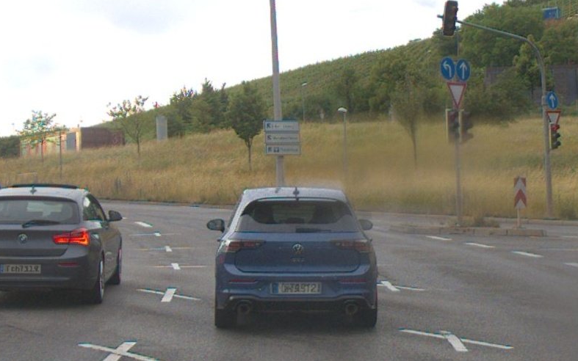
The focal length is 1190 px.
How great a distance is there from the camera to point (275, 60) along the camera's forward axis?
54330 mm

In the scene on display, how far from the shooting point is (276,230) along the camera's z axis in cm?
1179

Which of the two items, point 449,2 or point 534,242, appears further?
point 449,2

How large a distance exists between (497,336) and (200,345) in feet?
9.91

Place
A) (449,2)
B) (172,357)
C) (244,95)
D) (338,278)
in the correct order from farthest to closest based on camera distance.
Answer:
(244,95) → (449,2) → (338,278) → (172,357)

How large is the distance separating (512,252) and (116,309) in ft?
33.0

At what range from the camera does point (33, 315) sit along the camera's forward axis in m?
14.2

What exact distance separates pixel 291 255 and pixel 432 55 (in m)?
20.5

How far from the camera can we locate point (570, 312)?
14100 millimetres

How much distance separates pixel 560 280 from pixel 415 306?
3.50 m

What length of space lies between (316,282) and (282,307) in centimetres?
41

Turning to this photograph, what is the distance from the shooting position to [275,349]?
11369mm

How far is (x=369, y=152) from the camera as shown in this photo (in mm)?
75055

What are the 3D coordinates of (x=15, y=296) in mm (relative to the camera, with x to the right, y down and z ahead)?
(-3206, 1296, 13984)

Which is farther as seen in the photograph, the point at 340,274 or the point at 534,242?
the point at 534,242

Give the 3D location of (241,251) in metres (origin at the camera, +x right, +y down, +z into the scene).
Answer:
(-0.47, 0.67, 11.75)

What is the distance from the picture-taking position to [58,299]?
13974 mm

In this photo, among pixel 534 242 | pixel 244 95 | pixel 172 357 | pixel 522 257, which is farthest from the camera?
pixel 244 95

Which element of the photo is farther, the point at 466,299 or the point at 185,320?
the point at 466,299

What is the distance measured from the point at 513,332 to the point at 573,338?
2.15 feet

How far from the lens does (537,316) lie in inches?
530

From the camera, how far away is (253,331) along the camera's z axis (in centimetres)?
1258

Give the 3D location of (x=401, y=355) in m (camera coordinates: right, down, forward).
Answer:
(1.04, 1.53, 10.86)
